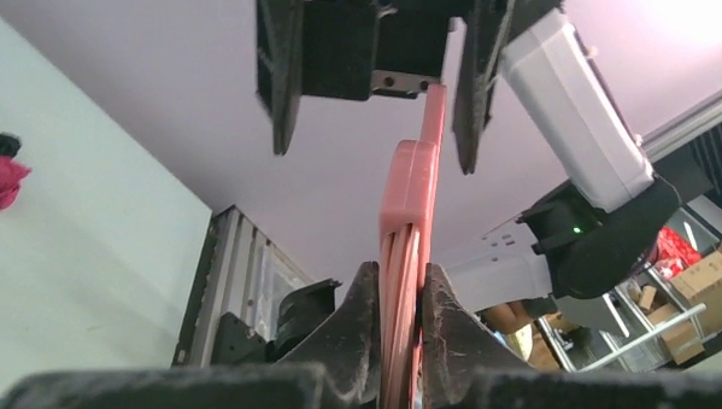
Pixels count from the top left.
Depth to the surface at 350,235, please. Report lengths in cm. Estimated at 83.0 cm.
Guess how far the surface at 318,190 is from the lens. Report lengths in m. Roughly 0.781 m.
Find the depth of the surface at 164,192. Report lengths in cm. The surface at 164,192 sits about 64.8 cm away.
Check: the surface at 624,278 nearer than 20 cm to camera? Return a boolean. false
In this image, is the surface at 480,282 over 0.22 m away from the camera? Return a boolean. true
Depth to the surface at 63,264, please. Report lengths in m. Around 0.457 m.
